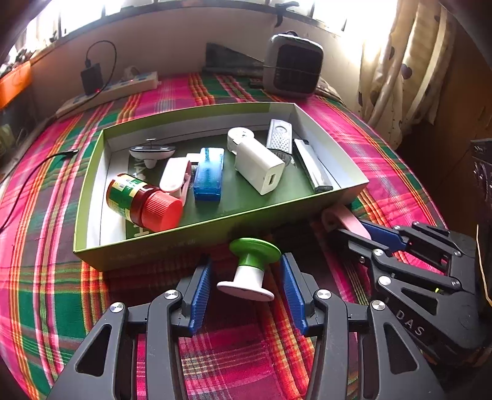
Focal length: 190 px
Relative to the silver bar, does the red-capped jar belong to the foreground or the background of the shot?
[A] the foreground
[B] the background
A
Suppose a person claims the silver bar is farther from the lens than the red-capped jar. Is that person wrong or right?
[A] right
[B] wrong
A
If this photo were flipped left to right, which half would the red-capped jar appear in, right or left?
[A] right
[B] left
A
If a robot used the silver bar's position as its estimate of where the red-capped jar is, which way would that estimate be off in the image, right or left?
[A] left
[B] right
B
